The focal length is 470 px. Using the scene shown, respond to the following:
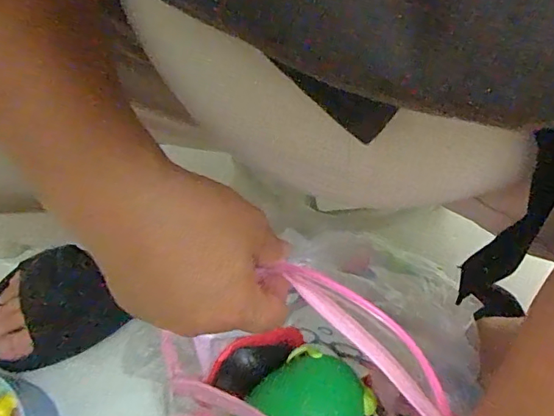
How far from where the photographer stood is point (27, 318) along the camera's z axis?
1.573 feet

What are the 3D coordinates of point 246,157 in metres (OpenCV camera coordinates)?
(-0.016, -0.028, 0.264)

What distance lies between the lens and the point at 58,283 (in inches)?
19.55

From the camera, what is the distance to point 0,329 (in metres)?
0.477

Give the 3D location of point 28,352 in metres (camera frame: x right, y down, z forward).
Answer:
(-0.239, 0.141, 0.474)

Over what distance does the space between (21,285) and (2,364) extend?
0.076m

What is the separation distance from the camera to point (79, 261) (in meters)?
0.506

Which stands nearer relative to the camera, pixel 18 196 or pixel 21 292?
pixel 18 196

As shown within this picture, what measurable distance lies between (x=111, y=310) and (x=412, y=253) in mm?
312

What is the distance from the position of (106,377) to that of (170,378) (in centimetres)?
17.9

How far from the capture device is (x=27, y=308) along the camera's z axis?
0.482 meters

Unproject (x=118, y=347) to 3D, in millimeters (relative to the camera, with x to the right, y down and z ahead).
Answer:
(-156, 138, 479)

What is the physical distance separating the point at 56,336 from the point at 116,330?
5.6cm

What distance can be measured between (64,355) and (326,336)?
10.59 inches

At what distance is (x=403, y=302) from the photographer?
0.365 metres

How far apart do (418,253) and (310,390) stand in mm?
156

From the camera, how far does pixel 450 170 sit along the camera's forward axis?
0.213 metres

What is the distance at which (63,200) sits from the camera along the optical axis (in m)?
0.323

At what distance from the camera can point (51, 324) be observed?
486mm
